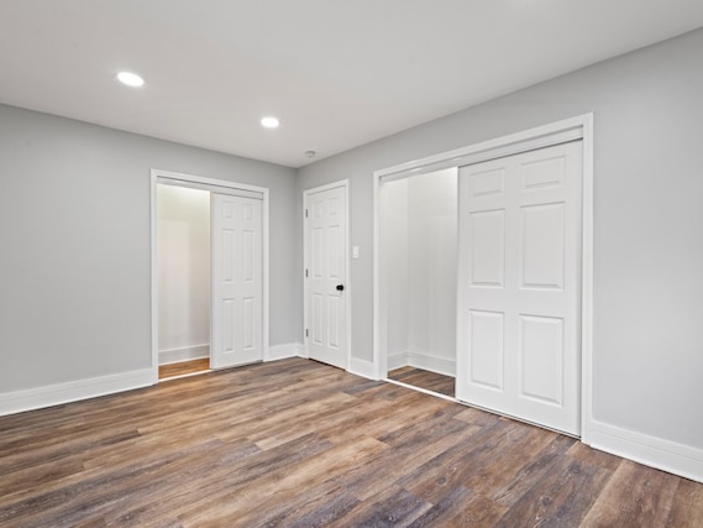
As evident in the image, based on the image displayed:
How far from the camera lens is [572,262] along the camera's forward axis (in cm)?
262

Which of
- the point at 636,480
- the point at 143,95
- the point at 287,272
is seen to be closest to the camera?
the point at 636,480

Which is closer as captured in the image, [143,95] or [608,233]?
[608,233]

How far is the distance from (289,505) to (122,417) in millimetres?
1894

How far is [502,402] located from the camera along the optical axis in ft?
9.87

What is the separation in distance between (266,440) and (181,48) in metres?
2.62

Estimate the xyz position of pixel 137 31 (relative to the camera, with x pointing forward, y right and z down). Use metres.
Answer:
(2.11, -1.23, -1.33)

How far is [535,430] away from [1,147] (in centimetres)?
476

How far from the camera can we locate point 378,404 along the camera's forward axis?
10.6 ft

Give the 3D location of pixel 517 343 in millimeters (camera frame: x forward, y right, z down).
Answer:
(2912, 1293, 618)

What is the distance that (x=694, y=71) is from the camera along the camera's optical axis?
2139 millimetres

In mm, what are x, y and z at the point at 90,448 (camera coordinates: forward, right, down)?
(2473, -1755, 1239)

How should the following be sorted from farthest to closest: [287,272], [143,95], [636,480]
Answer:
[287,272] > [143,95] > [636,480]

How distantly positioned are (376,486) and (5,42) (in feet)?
11.1

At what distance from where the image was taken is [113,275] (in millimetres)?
3559

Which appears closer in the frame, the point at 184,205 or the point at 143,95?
the point at 143,95

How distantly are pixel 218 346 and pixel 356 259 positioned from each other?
1.95m

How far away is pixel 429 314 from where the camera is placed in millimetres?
4418

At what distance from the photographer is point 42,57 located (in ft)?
7.72

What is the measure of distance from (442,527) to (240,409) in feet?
6.47

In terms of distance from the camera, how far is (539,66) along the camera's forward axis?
8.30 ft

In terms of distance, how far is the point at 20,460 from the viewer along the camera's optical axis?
2.32 meters

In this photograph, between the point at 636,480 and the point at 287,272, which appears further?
the point at 287,272
